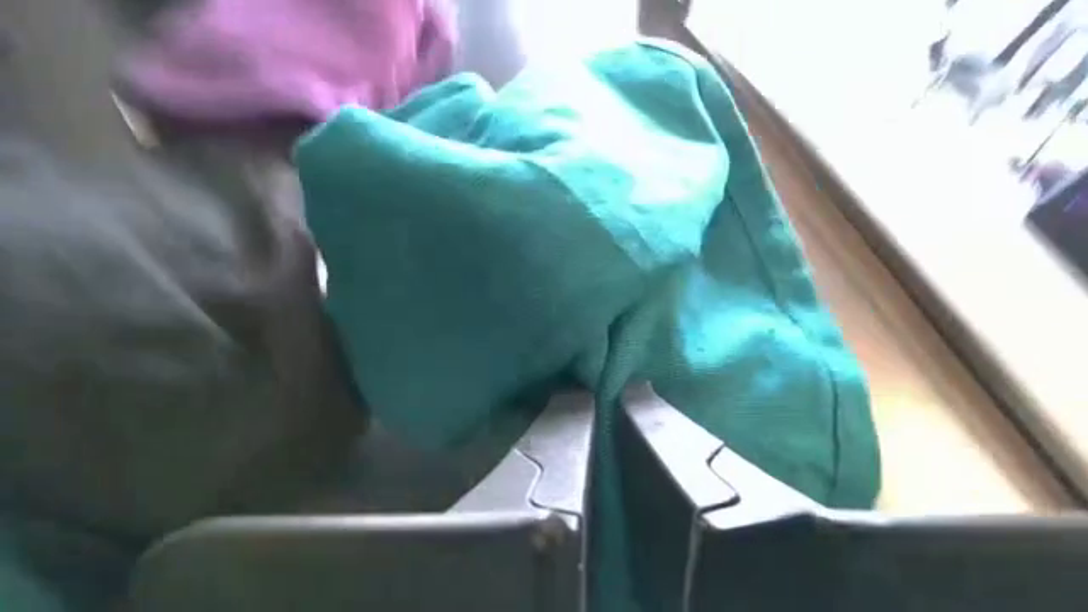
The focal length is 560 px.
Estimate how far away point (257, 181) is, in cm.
22.6
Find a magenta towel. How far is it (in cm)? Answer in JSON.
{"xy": [243, 60], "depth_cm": 25.7}
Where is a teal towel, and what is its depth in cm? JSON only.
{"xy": [553, 235], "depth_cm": 9.8}
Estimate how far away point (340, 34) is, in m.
0.284
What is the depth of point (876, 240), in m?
0.374
